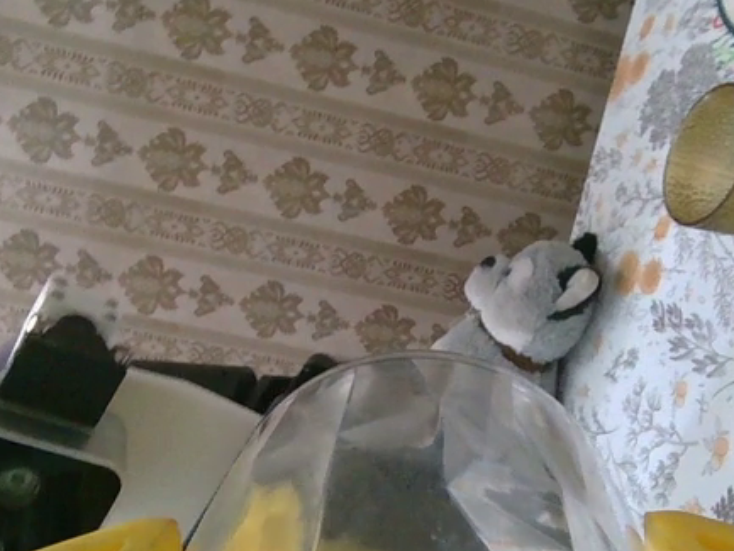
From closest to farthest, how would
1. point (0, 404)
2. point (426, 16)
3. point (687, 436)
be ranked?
point (0, 404) → point (687, 436) → point (426, 16)

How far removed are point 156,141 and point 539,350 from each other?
1.498ft

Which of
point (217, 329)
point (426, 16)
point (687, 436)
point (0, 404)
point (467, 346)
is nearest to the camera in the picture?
point (0, 404)

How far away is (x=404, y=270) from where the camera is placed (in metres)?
0.764

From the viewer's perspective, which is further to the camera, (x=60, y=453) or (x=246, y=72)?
(x=246, y=72)

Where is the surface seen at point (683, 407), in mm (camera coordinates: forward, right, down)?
(427, 211, 88)

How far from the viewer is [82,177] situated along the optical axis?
0.726 m

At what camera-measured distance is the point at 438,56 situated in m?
0.725

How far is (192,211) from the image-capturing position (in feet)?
2.426

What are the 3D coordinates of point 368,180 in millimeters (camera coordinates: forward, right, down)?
(744, 2, -106)

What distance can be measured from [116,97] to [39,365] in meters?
0.633

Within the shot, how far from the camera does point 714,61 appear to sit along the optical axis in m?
0.480

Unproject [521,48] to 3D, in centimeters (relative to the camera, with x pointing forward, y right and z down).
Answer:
(72.7, 17.0, -25.0)

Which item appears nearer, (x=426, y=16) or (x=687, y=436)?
(x=687, y=436)

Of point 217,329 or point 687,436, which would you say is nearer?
point 687,436

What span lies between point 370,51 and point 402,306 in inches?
11.17

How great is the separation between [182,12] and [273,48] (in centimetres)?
9.9

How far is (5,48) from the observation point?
0.700 meters

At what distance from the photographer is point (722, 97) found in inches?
12.78

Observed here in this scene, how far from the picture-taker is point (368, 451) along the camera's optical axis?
0.287 ft

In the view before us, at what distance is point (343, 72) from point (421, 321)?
0.292 m

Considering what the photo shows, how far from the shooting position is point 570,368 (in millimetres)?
615

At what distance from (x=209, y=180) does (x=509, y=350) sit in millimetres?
373
